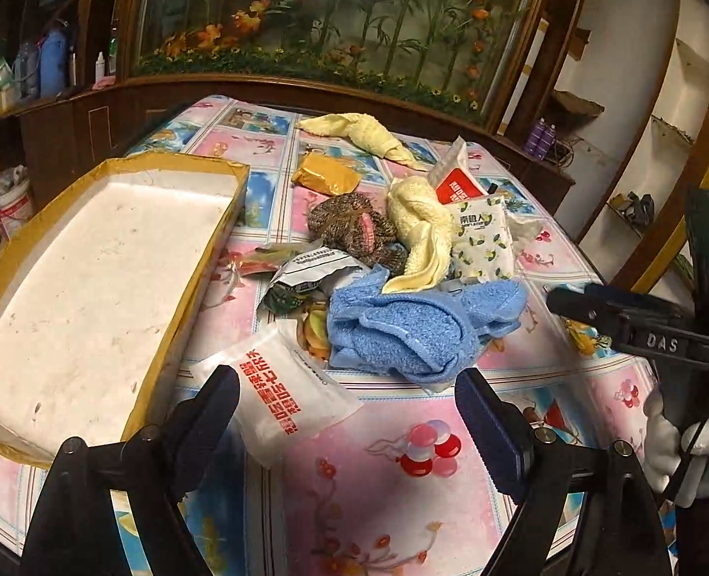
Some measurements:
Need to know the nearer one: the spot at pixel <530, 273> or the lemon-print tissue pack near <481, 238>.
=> the lemon-print tissue pack near <481, 238>
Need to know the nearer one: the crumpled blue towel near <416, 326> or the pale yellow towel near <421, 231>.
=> the crumpled blue towel
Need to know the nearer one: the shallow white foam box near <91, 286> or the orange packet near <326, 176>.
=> the shallow white foam box
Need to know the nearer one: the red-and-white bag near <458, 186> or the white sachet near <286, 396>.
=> the white sachet
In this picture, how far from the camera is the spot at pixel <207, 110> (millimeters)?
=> About 463 millimeters.
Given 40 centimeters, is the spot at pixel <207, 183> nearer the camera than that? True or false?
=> true
